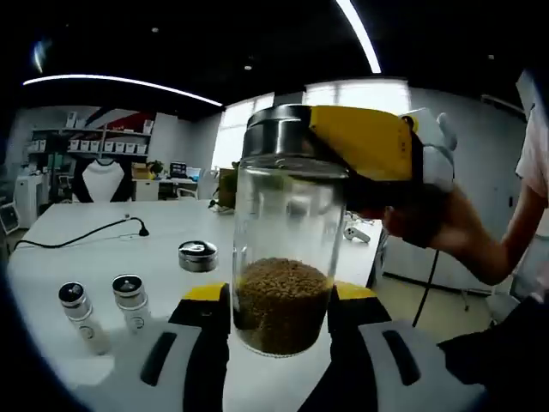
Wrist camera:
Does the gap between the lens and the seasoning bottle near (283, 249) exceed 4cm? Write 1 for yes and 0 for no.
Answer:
1
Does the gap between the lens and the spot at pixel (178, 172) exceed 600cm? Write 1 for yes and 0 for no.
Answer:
0
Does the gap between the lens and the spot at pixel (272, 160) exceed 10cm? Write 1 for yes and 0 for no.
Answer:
0
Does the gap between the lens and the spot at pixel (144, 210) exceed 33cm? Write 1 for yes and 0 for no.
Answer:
1
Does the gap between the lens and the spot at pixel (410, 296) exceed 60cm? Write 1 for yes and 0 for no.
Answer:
1
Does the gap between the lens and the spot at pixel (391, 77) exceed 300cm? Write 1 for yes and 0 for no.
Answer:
0
